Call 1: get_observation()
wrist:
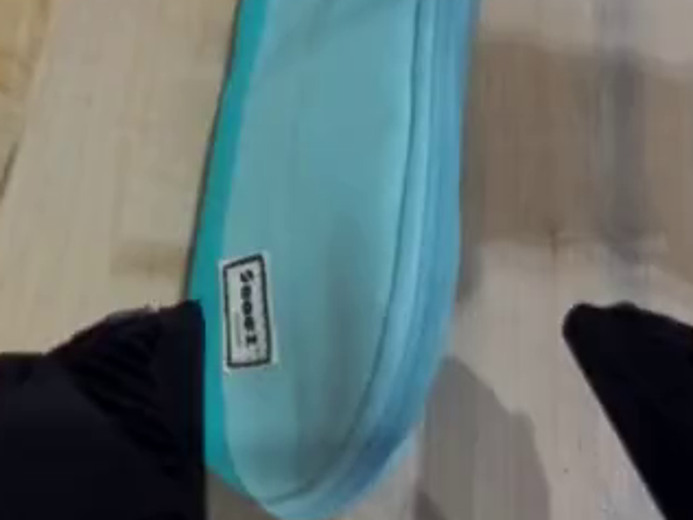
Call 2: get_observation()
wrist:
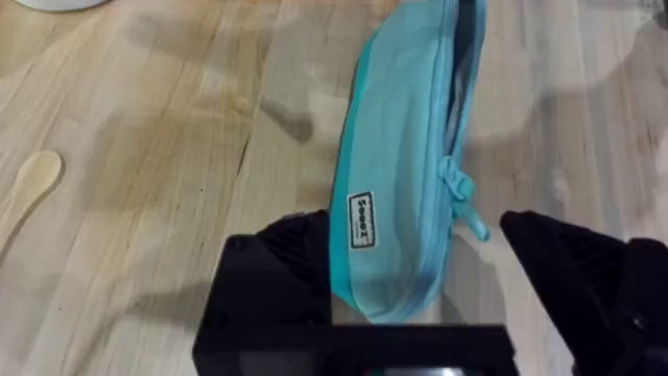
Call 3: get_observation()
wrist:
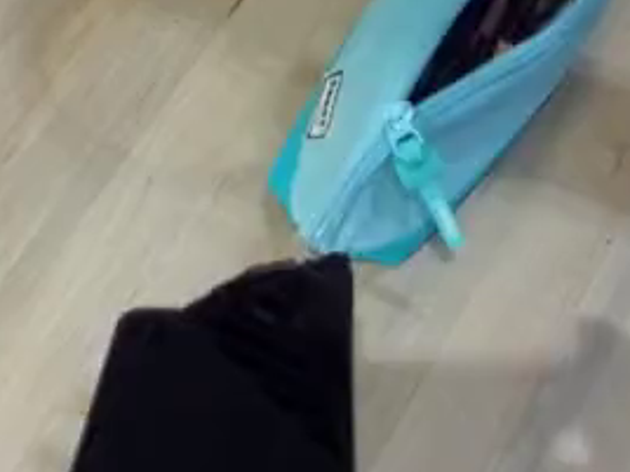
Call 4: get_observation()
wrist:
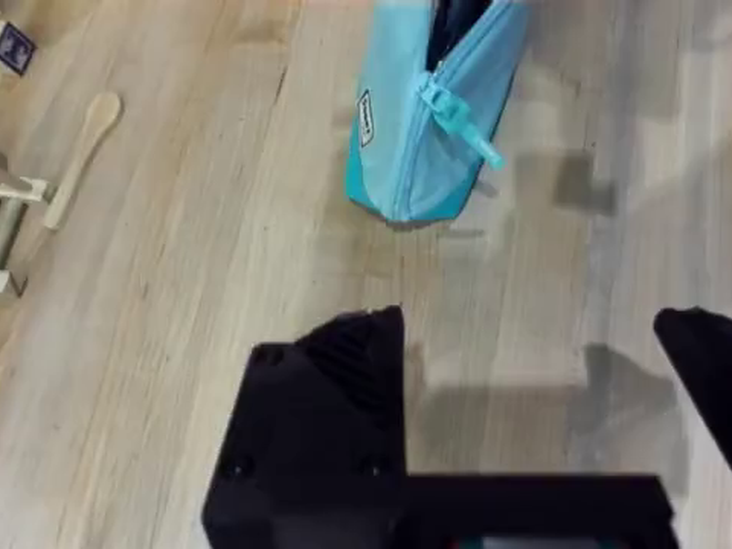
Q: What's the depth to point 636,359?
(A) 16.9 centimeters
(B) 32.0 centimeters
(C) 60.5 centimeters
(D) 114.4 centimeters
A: B
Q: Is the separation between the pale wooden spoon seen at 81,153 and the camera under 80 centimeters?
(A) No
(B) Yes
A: B
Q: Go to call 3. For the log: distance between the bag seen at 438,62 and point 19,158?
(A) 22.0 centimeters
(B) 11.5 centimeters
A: A
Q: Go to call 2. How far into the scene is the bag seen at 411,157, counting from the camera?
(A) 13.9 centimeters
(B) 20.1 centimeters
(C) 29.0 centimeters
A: B
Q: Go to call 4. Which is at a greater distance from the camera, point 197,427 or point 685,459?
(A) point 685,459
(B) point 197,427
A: B
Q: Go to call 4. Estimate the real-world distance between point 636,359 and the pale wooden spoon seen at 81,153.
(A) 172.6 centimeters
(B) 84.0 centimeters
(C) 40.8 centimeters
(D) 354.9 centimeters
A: C
